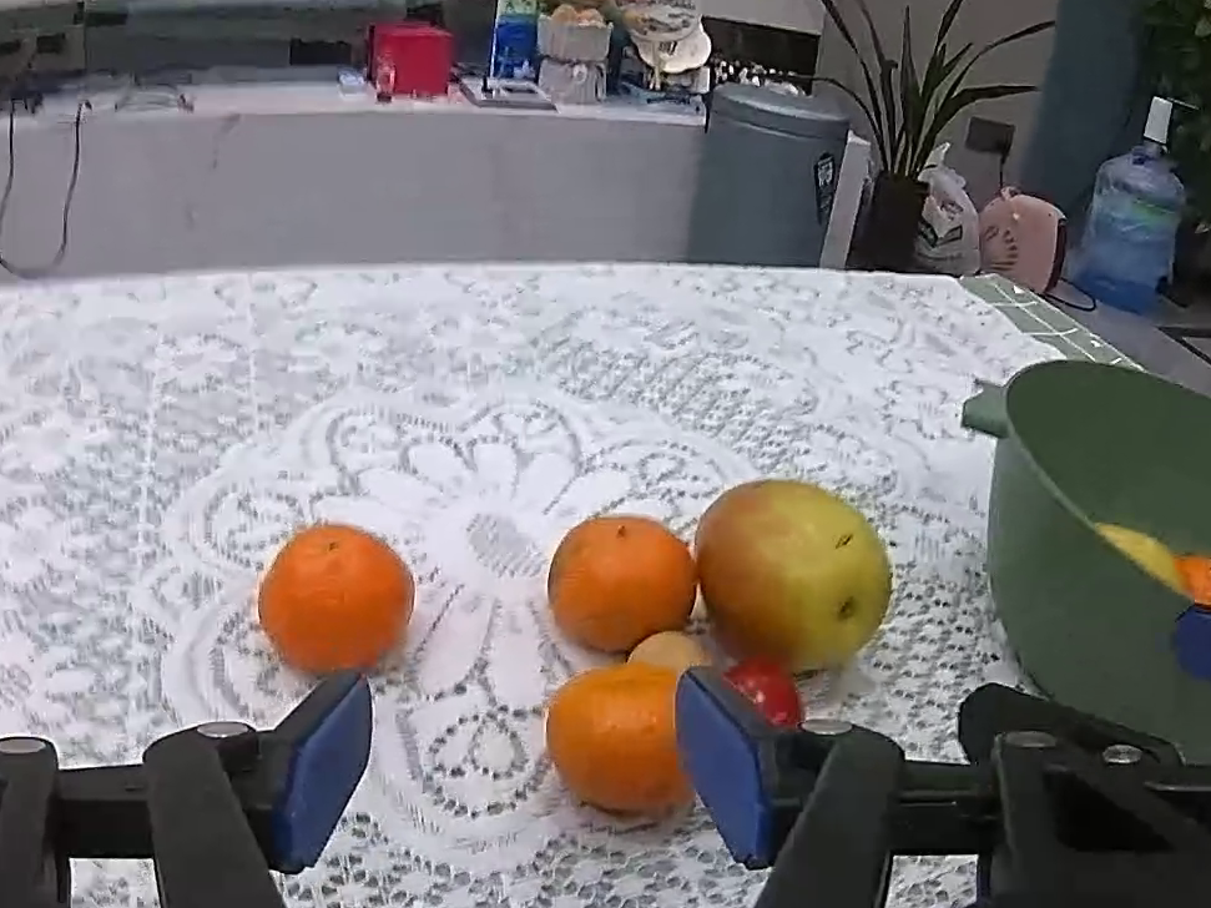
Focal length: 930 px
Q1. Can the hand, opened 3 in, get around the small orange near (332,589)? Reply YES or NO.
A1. YES.

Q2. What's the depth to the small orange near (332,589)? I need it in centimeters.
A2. 26.3 cm.

